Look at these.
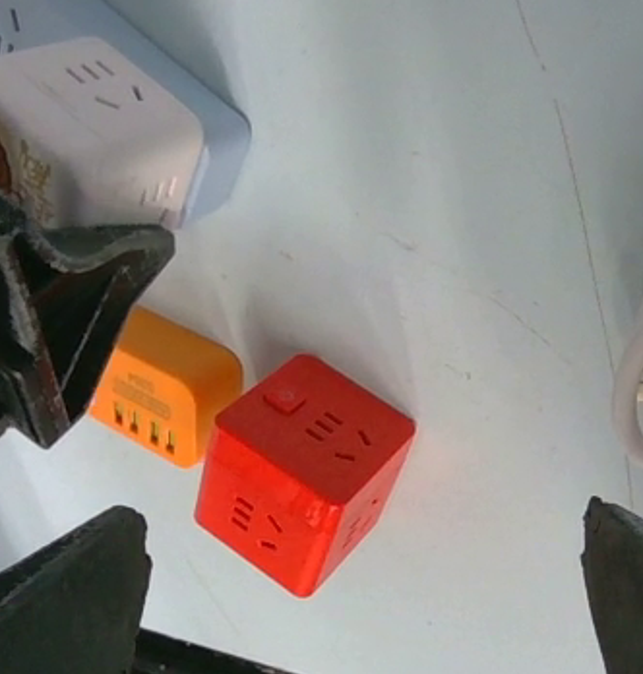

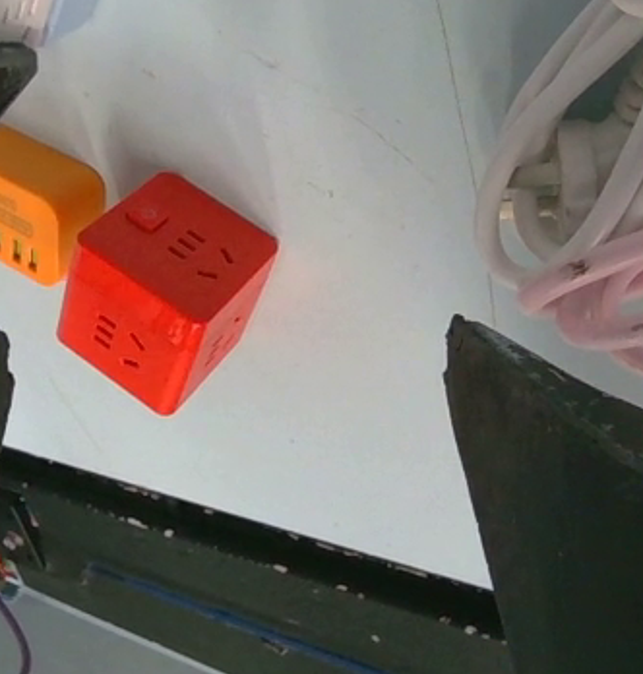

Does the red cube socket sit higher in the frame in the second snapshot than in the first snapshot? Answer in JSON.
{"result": "yes"}

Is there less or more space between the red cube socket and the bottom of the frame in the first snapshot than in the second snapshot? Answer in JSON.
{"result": "less"}

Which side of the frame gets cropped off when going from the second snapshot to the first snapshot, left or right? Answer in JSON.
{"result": "right"}

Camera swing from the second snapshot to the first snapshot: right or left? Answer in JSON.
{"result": "left"}

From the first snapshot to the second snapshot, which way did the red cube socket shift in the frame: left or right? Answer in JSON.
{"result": "left"}

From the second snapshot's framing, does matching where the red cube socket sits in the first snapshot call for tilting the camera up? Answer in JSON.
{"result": "yes"}

